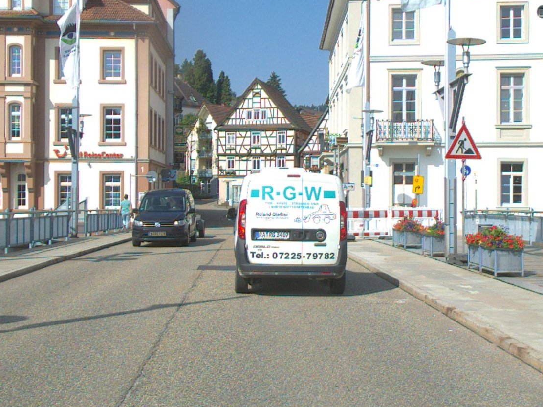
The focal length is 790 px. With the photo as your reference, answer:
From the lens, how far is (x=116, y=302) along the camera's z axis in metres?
11.3

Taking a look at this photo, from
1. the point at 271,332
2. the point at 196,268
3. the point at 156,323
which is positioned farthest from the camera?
the point at 196,268

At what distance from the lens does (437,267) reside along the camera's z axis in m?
15.6

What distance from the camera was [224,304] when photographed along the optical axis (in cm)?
1091

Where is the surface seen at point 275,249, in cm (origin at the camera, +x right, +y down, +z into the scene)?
(7, 66, 1198)

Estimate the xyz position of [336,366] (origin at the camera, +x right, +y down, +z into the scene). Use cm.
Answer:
(58, 138, 706)

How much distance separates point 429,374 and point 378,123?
90.2 ft

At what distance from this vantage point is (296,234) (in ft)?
39.3

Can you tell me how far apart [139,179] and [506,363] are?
37.2 m

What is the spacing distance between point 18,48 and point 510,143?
26108 millimetres

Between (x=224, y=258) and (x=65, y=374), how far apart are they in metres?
12.8

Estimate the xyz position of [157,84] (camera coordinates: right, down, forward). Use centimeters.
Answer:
(-685, -680, 4756)

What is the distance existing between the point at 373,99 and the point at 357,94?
71 cm

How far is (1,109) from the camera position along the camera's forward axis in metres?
42.4

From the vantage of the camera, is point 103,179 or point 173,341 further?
point 103,179

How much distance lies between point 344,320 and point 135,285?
197 inches

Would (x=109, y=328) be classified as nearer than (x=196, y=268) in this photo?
Yes

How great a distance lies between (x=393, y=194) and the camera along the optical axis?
1323 inches

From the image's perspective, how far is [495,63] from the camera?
32.9 m

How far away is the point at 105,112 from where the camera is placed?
43.4 meters

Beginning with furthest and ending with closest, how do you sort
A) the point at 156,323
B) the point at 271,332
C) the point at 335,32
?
the point at 335,32 → the point at 156,323 → the point at 271,332

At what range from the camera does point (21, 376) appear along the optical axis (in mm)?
6662

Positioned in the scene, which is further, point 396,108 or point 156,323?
point 396,108
